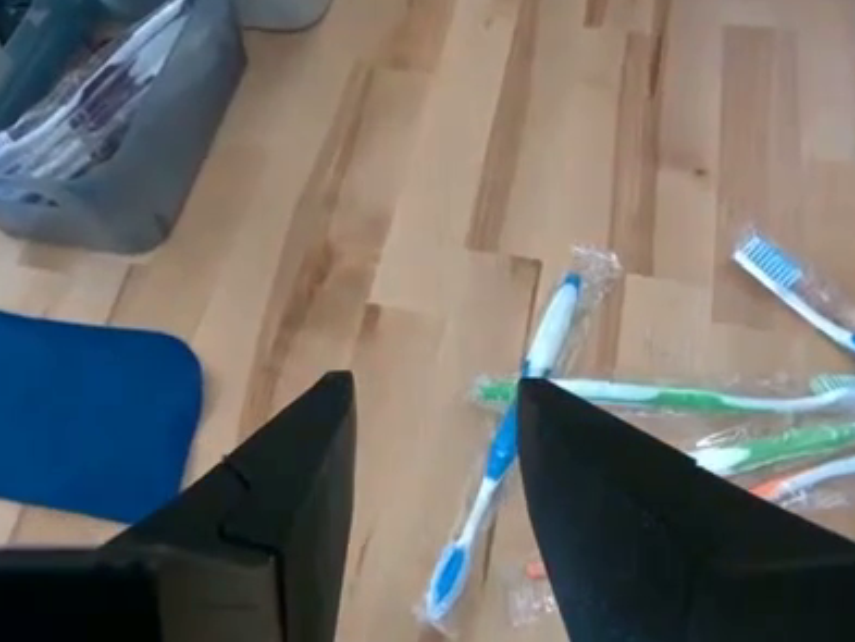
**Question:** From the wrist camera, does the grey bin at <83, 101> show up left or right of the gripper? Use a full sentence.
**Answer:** To bring the tool in line with the grey bin at <83, 101>, nudge it left.

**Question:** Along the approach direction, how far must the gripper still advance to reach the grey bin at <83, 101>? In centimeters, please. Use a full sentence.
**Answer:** For the fingertips to be even with the grey bin at <83, 101>, the arm must advance 34 centimeters.

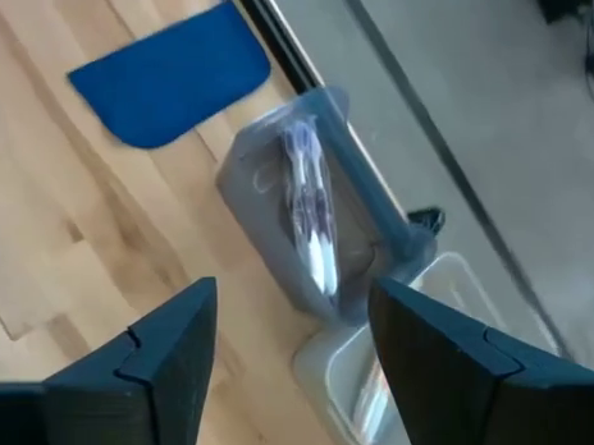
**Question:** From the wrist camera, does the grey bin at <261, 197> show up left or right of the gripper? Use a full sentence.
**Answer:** To bring the tool in line with the grey bin at <261, 197>, nudge it left.

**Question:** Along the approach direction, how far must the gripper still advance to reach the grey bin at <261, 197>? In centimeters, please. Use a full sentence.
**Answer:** For the fingertips to be even with the grey bin at <261, 197>, the arm must advance 31 centimeters.

